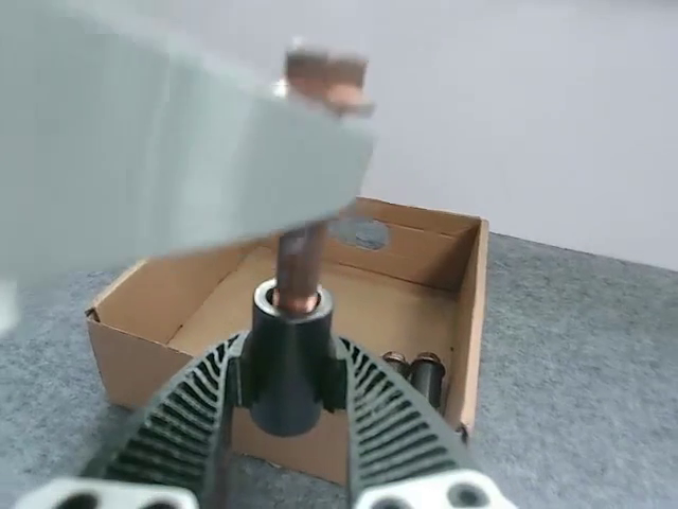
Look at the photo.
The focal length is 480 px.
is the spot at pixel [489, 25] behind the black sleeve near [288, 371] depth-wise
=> yep
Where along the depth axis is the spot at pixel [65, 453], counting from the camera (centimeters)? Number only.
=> 24.7
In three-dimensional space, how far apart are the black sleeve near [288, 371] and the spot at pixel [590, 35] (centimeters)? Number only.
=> 37.3
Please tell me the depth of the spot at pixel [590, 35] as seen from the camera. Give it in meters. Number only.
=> 0.361
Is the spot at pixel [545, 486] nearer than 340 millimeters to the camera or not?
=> yep
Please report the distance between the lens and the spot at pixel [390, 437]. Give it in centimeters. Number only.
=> 8.8
